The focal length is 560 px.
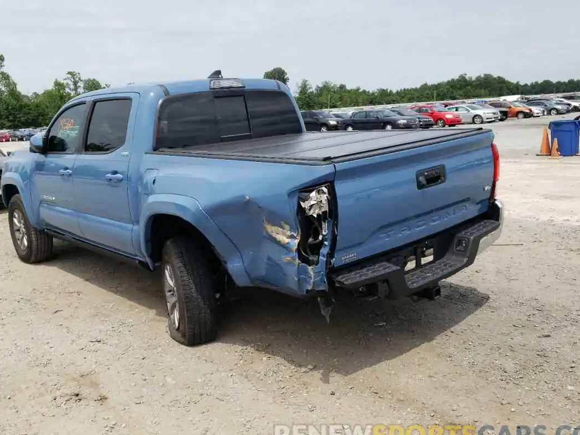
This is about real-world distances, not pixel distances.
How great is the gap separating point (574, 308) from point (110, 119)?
4.34 meters

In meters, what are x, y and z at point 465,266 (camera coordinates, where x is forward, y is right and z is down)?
(4.12, 1.29, 0.36)

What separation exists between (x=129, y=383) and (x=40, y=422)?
60 cm

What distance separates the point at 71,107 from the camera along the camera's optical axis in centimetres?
576

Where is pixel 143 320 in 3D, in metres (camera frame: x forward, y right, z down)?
(4.91, -1.29, 0.90)

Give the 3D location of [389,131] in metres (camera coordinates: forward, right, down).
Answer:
(5.26, 0.94, -0.82)

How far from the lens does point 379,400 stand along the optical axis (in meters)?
3.44

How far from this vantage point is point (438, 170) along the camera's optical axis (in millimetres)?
3943

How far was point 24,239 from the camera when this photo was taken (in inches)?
272

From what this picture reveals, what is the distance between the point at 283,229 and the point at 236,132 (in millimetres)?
2100

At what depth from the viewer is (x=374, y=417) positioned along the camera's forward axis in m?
3.26

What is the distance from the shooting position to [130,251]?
4.76m

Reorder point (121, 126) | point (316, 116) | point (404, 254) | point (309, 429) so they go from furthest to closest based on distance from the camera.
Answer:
point (316, 116)
point (121, 126)
point (404, 254)
point (309, 429)

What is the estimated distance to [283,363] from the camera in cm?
400

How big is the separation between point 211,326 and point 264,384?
732 millimetres

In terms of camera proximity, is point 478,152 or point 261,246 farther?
point 478,152

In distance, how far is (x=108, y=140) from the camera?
4.99 meters

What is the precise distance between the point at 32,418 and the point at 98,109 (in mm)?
2913

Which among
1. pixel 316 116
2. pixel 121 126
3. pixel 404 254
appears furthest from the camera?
pixel 316 116

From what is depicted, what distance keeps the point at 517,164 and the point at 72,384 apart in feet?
42.8

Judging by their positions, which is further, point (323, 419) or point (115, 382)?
point (115, 382)

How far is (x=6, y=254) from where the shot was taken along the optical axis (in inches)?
295
